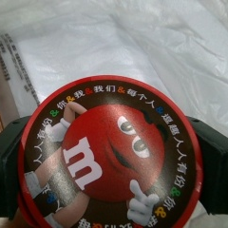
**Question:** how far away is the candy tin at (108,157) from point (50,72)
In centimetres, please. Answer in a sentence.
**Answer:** The candy tin at (108,157) lies at a distance from point (50,72) of about 12.6 centimetres.

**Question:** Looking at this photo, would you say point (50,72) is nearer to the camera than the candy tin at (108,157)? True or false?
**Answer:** False.

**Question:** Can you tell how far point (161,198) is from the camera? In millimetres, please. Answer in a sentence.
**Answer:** Point (161,198) appears at a camera distance of 71 millimetres.

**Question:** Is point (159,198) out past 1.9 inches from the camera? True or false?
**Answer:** True.

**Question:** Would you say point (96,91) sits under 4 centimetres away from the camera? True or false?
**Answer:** False.

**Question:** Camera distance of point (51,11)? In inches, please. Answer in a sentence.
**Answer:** Looking through the camera, point (51,11) is about 7.0 inches away.

